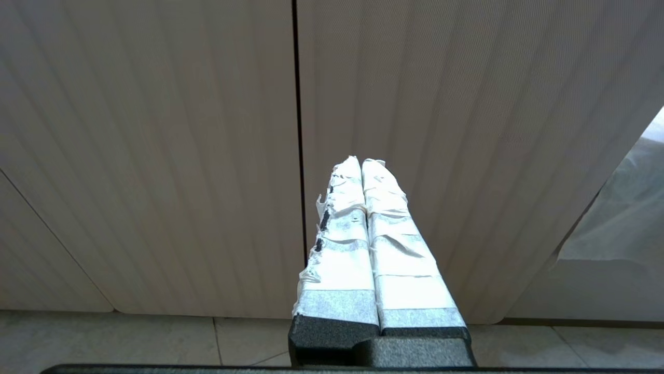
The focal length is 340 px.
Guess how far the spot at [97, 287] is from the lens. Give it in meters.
0.626 metres
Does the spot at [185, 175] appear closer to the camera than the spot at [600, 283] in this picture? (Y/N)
Y
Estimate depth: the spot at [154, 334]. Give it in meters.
0.707 metres
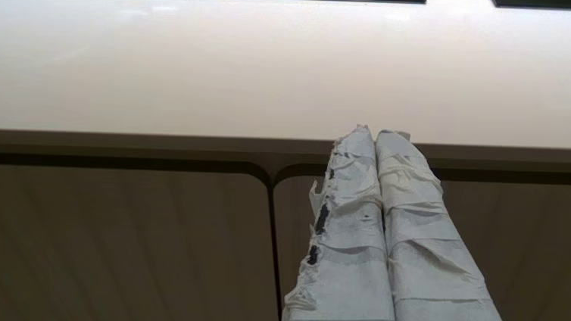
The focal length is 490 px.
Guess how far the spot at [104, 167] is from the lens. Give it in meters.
0.418 metres
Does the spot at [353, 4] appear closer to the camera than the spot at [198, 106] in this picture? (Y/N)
N
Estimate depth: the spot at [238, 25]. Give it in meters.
0.540 metres
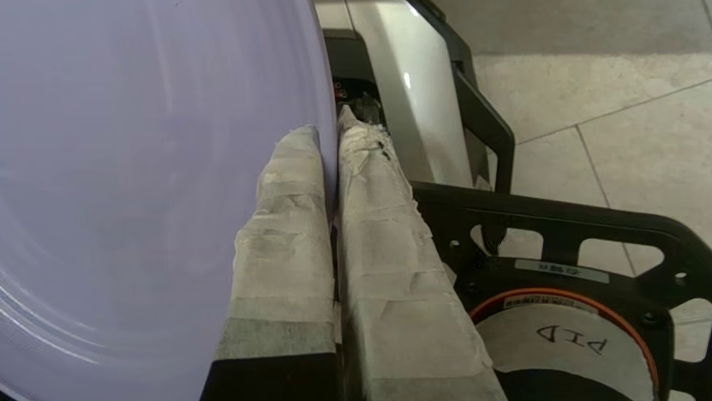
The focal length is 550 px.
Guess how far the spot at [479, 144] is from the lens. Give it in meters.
0.661 metres
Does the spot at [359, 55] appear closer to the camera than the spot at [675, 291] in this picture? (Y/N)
N
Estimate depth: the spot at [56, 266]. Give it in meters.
0.196 metres
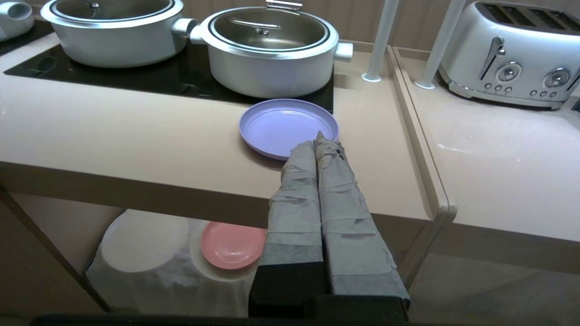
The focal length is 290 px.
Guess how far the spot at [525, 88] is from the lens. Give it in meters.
0.703 metres
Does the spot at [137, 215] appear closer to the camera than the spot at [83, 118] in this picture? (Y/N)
N
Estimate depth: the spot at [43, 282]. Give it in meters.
0.830 metres
